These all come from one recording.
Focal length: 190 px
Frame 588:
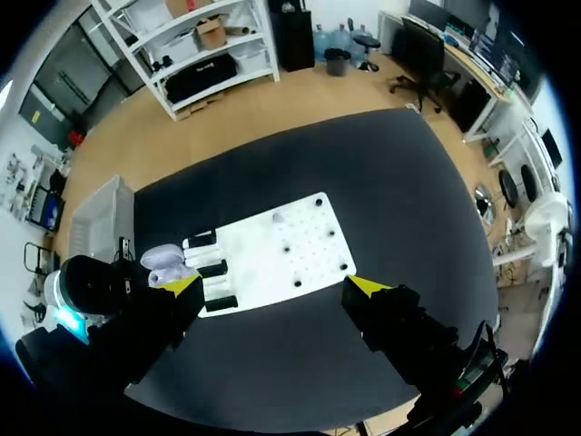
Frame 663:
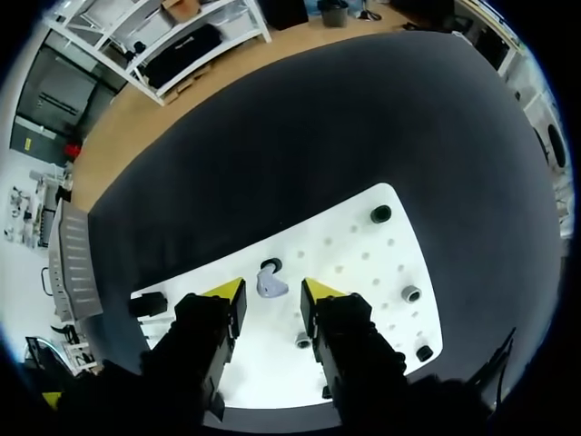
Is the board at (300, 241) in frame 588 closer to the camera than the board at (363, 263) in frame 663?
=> No.
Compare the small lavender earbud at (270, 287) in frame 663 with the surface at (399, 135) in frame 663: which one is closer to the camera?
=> The small lavender earbud at (270, 287) in frame 663.
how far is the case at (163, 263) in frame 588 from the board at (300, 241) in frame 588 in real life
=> Roughly 22.5 centimetres.
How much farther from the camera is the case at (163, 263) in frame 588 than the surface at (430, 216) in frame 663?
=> 3.8 centimetres.
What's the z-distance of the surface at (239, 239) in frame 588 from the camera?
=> Roughly 34.2 centimetres.
